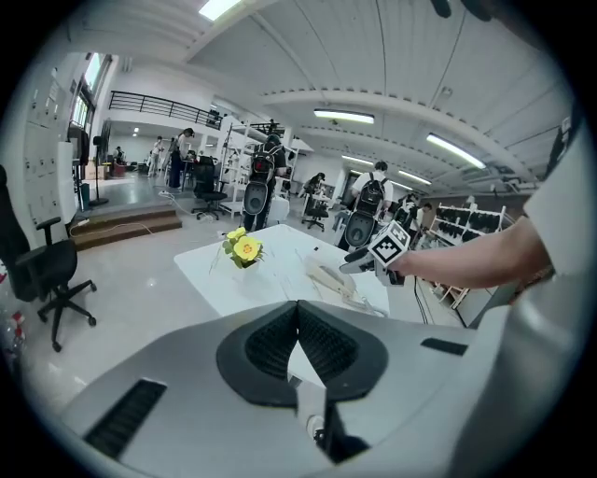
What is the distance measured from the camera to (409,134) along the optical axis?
89.17 inches

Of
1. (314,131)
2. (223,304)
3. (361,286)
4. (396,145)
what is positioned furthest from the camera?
(314,131)

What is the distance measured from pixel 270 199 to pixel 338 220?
1156 millimetres

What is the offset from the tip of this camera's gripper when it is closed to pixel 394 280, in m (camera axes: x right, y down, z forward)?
(0.254, 0.070, 0.218)

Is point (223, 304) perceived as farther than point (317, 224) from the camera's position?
No

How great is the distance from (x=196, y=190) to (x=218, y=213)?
732 mm

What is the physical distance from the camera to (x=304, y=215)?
13.816ft

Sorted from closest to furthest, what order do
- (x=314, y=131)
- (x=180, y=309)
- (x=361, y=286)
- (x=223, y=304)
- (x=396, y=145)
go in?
(x=223, y=304) → (x=361, y=286) → (x=180, y=309) → (x=396, y=145) → (x=314, y=131)

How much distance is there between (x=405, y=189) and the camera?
170.09 inches

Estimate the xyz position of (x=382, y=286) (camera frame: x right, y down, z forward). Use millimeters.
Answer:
(384, 229, 555)

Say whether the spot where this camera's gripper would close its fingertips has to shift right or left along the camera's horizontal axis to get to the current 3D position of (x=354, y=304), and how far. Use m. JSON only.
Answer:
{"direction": "right", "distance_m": 0.184}

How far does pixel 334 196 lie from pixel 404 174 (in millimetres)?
2643

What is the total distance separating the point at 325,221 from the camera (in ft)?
14.46

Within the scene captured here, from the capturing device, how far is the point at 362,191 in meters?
1.63

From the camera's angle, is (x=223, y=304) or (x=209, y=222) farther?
(x=209, y=222)

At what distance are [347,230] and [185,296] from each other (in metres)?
1.90

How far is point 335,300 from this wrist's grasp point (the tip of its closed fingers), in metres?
0.38

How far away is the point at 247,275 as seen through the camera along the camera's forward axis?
1.273 feet

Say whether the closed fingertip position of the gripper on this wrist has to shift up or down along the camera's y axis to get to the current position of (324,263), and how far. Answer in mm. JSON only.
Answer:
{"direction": "down", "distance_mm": 47}

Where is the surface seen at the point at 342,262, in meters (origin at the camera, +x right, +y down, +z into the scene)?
(0.229, 0.139, 0.683)

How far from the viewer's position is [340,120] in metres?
2.90

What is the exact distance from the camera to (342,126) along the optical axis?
3.19 meters

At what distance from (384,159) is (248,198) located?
190.44 inches

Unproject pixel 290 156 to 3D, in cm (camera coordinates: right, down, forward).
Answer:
(-19.1, -221.5, 364.3)

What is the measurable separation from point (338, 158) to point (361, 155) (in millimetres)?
931

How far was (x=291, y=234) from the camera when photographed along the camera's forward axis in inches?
33.17
